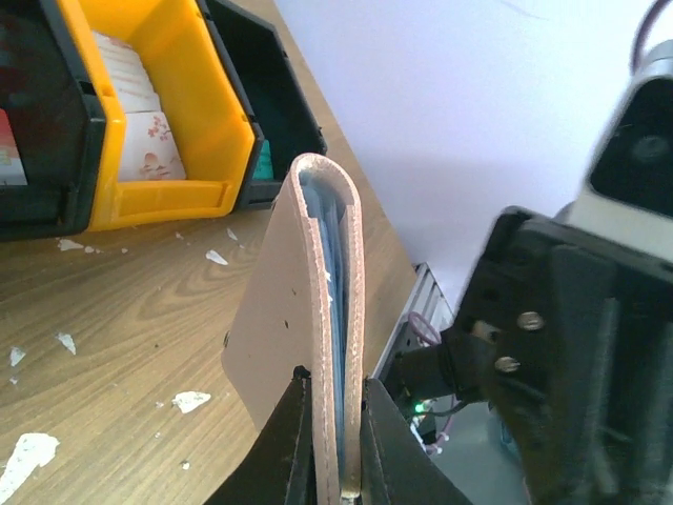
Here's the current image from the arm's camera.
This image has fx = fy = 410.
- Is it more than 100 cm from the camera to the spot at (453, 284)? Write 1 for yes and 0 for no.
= 0
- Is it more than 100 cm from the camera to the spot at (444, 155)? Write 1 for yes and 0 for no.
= 0
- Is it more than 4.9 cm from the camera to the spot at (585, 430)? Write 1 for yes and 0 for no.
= 1
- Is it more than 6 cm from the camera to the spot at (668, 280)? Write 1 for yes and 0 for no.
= 1
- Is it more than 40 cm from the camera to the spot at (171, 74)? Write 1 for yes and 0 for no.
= 0
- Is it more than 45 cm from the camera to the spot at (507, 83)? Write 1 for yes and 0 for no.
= 1
